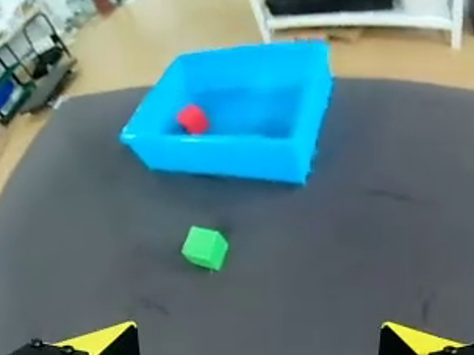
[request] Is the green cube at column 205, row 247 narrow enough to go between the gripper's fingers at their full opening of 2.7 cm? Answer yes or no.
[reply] no
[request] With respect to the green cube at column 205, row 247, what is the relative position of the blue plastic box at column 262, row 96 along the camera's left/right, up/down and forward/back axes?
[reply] 5.0 cm to the right, 19.4 cm up, 12.7 cm forward
